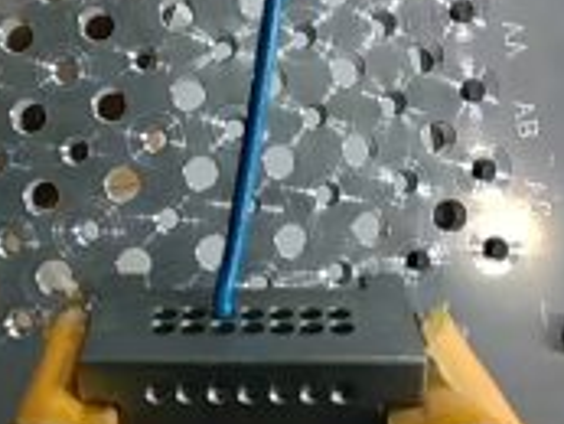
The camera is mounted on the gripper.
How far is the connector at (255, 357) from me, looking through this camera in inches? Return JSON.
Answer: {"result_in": 4.6}
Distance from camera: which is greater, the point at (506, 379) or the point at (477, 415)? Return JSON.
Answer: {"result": "point at (506, 379)"}
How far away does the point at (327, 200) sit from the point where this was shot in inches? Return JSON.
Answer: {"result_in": 9.8}
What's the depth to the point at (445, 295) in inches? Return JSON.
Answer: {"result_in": 9.8}
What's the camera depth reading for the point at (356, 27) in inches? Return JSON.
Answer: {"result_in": 9.7}
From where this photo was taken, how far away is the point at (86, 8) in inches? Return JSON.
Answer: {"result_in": 9.4}
